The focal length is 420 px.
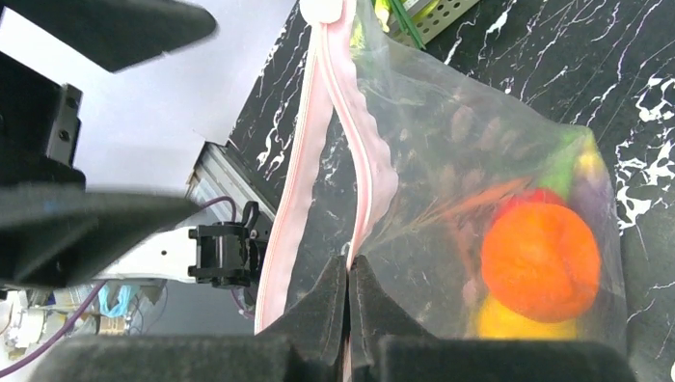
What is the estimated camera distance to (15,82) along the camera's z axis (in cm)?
20.7

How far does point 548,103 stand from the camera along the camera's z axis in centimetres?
41.8

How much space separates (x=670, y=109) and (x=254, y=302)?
0.578 meters

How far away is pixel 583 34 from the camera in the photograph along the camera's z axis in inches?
16.08

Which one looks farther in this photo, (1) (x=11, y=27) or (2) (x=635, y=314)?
(1) (x=11, y=27)

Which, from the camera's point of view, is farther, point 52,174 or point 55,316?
point 55,316

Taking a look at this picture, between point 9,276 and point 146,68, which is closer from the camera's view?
point 9,276

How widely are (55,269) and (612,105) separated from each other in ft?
1.444

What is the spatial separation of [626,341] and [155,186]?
782 mm

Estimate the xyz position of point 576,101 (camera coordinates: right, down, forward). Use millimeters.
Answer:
(234, -87, 401)

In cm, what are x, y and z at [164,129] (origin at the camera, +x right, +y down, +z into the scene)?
(-31.2, -11.0, 77.2)

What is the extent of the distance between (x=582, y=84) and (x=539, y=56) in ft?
0.188

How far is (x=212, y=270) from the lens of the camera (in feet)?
1.673

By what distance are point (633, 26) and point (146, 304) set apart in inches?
36.90

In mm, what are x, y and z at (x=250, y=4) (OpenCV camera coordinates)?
(-149, -319, 734)

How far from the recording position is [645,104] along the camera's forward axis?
14.24 inches

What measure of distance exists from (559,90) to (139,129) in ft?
2.158

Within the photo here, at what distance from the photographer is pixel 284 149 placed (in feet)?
2.238

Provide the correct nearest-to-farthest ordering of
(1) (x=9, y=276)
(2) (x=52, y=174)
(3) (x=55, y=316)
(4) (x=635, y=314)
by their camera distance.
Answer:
(1) (x=9, y=276) < (2) (x=52, y=174) < (4) (x=635, y=314) < (3) (x=55, y=316)

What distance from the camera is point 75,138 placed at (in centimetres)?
22.3

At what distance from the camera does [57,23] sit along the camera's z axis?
8.08 inches

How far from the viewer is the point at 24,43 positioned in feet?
1.945

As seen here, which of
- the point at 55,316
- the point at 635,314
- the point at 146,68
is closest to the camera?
the point at 635,314
